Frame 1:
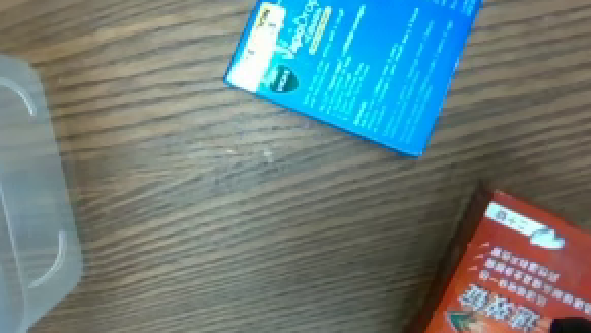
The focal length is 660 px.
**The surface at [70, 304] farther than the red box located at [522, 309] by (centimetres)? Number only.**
4.4

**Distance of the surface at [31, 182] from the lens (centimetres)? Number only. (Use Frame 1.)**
25.5

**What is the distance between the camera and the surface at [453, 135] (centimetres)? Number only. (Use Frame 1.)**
28.4

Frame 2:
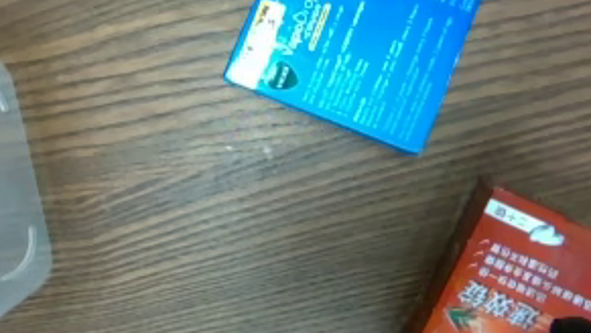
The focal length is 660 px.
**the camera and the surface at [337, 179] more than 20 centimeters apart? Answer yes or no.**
Yes

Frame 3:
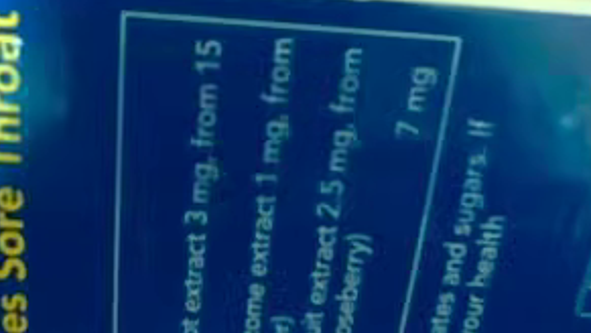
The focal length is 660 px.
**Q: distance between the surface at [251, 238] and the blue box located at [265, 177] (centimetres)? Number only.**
0.6

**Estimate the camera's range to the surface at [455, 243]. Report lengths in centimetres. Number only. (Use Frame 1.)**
27.6

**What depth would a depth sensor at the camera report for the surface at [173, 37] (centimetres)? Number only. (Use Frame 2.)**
28.7

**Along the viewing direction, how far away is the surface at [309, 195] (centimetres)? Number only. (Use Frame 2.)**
29.0

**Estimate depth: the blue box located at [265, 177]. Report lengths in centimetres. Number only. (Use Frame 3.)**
5.1

